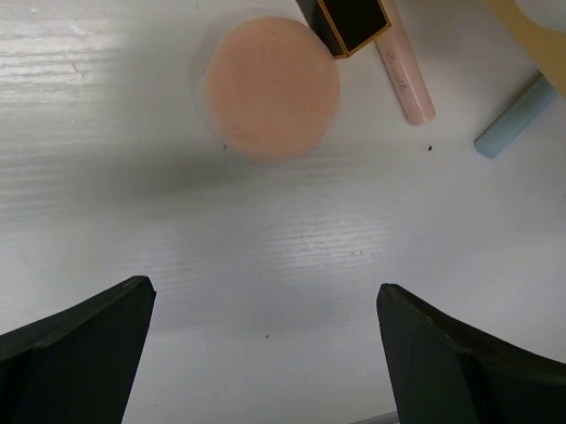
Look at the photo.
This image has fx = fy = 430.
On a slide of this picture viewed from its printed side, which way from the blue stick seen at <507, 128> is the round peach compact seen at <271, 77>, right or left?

Left.

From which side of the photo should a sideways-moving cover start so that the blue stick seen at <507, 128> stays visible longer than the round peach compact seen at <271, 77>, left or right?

Left.

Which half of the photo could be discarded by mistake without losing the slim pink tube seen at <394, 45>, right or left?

Left.

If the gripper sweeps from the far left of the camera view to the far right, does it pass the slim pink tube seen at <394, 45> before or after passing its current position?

After.

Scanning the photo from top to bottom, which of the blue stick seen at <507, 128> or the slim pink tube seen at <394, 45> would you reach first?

The slim pink tube.

